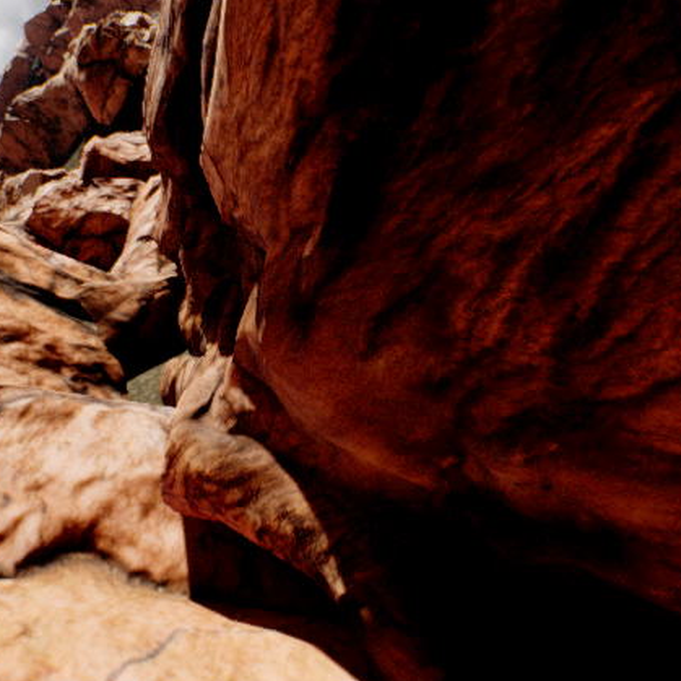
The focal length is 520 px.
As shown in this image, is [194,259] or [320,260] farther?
[194,259]

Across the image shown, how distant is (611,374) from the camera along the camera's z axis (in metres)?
4.28

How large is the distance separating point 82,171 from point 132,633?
35450mm

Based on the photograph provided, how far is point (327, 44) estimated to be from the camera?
4870mm

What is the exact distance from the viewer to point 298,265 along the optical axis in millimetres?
6302

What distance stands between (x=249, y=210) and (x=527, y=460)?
178 inches

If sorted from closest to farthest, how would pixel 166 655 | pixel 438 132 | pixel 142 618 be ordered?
pixel 438 132
pixel 166 655
pixel 142 618

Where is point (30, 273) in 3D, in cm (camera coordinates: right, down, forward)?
(-1229, -266, 1929)

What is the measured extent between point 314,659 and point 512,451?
4286mm

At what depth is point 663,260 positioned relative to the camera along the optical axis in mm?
4070

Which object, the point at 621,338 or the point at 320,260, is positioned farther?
the point at 320,260

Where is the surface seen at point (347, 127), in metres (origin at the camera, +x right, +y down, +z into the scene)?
(0.05, -2.29, 5.46)

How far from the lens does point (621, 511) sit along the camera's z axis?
15.4 ft

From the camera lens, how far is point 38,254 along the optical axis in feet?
69.3

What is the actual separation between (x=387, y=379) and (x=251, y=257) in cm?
570

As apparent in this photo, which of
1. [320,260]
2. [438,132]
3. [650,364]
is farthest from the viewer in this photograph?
[320,260]

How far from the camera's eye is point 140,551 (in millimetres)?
9819

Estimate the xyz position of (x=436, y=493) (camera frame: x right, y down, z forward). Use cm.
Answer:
(109, 177, 639)

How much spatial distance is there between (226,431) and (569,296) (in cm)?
626

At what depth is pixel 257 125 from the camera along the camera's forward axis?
5749 millimetres

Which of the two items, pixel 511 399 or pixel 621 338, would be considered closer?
pixel 621 338

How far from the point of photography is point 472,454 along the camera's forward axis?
18.7ft

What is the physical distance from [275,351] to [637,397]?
3963mm
